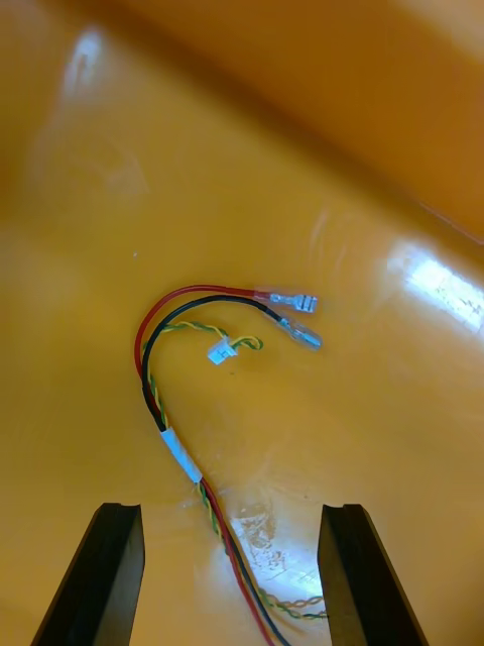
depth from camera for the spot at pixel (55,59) It's 12.1 cm away.
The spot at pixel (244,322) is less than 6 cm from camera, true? no
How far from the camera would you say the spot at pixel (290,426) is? It's roughly 15.1 cm from the lens.
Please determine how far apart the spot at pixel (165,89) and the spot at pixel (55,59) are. 3.4 cm or so.
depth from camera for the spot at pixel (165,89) That's 12.3 cm.
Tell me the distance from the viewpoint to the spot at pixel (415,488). I'd estimate 15.8 cm.
